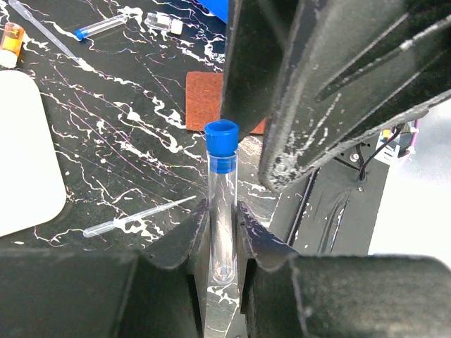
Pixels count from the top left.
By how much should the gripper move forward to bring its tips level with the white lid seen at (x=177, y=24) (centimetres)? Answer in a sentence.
Moving straight along its axis, the tool tip reaches the level of the white lid seen at (x=177, y=24) after 39.3 centimetres.
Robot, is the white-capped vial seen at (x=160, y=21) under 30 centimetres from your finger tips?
No
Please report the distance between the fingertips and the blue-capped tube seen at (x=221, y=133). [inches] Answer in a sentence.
The blue-capped tube seen at (x=221, y=133) sits 2.3 inches from the gripper's fingertips.
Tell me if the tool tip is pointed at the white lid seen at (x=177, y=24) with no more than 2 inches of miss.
No
